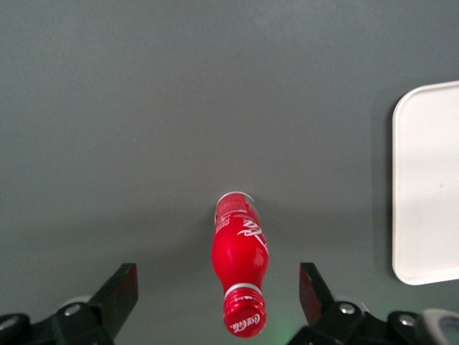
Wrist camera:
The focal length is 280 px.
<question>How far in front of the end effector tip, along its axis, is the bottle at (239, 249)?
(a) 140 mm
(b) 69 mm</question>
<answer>b</answer>
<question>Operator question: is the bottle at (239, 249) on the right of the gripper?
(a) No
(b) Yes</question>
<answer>b</answer>
